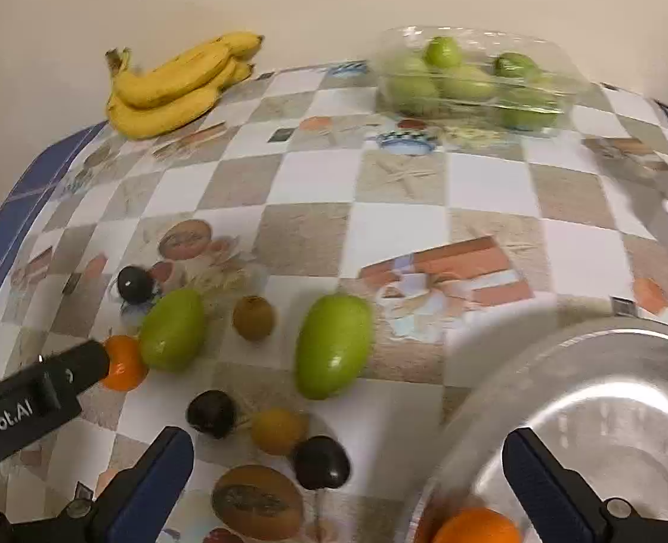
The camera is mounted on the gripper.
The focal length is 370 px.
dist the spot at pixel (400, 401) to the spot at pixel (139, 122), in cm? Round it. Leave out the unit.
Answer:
43
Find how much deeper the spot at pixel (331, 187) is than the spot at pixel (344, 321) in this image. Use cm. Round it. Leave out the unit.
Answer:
10
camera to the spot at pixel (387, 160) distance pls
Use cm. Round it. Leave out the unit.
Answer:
27
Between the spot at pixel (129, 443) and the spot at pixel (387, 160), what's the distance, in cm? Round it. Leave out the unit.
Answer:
27
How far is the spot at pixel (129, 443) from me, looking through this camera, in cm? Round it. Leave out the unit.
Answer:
19
